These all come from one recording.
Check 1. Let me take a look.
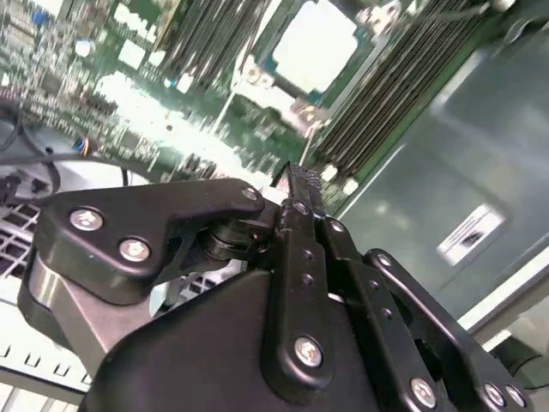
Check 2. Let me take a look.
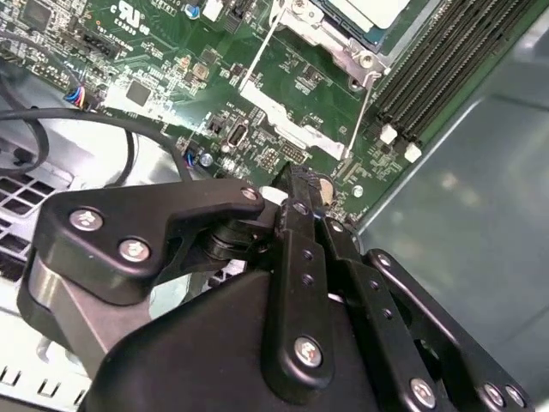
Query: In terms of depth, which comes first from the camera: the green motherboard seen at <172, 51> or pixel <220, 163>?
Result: the green motherboard seen at <172, 51>
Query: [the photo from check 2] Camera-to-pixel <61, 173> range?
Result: 22.2 centimeters
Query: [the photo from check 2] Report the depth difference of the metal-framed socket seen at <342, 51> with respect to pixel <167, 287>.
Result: 3.2 centimeters
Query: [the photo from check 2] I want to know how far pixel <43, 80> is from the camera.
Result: 18.5 centimeters
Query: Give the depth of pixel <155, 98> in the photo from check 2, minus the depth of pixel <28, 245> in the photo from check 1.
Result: -3.3 centimeters
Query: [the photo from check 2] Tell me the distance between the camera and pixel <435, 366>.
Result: 9.9 centimeters
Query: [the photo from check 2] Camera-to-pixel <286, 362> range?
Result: 6.1 centimeters
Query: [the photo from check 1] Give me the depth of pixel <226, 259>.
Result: 11.4 centimeters
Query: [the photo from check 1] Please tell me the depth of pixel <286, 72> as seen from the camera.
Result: 22.2 centimeters
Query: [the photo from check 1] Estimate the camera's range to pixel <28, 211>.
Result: 25.0 centimeters
